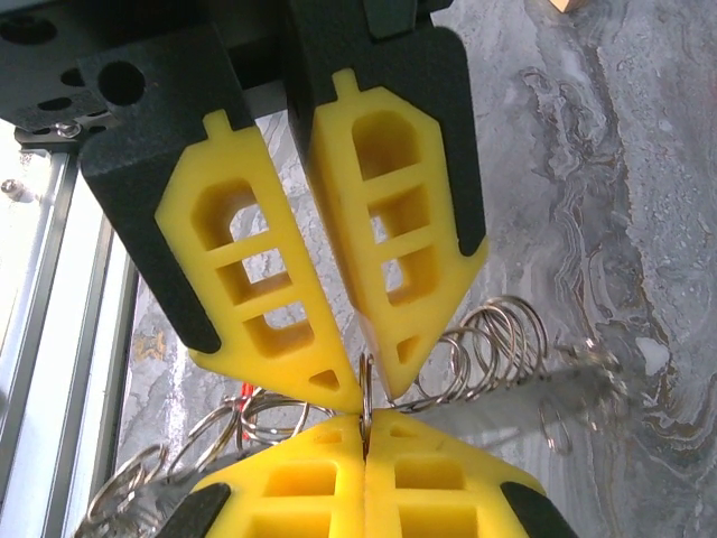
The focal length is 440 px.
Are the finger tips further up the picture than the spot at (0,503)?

yes

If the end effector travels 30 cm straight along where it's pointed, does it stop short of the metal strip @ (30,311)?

no

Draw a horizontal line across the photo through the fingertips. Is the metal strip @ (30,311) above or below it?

above

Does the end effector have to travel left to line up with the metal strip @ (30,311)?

yes

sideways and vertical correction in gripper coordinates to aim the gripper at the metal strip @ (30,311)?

left by 18.3 cm and down by 5.2 cm

